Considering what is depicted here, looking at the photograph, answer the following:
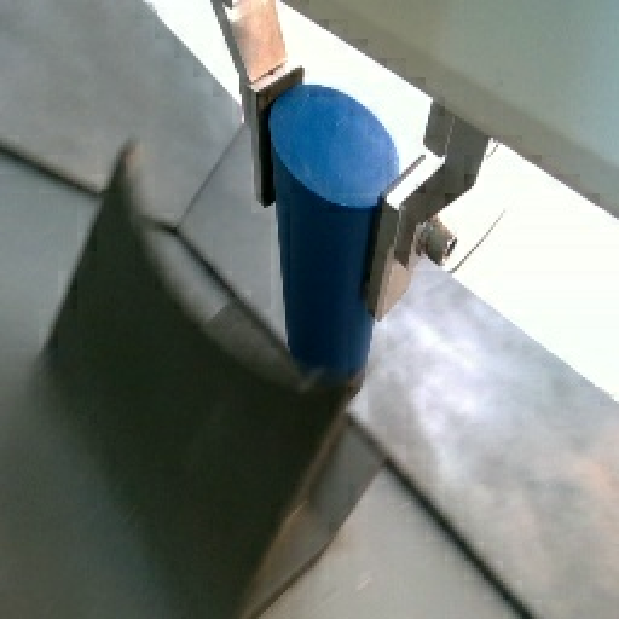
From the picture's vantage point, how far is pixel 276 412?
0.348 ft

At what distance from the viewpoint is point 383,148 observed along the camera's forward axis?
122 millimetres

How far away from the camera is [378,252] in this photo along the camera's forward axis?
116 millimetres

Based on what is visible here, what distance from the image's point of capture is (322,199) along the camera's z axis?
0.110 meters

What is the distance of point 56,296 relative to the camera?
0.647 feet

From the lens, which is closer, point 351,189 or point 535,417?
point 351,189

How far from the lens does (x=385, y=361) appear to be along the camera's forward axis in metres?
0.360

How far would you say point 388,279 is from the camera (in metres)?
0.121

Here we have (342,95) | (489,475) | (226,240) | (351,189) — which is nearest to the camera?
(351,189)

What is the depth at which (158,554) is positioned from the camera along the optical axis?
12.1cm

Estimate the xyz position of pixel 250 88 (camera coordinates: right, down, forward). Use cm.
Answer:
(-1.8, -5.7, 12.9)

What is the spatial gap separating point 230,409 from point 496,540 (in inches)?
10.18

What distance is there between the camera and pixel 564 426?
0.335 metres

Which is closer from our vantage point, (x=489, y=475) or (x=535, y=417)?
(x=489, y=475)

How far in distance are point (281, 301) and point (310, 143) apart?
27.6cm

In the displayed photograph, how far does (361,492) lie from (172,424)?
0.533 ft

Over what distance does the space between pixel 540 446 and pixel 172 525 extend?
1.053 ft

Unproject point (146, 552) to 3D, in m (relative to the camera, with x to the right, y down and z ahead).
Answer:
(-0.050, 0.058, 0.120)

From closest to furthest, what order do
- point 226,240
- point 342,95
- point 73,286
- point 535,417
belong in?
point 342,95
point 73,286
point 535,417
point 226,240

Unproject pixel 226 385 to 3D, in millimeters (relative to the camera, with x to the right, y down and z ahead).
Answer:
(-23, 17, 115)

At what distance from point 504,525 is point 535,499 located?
0.036m

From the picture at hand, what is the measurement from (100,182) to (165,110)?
125 millimetres

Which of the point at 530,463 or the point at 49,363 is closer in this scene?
the point at 49,363
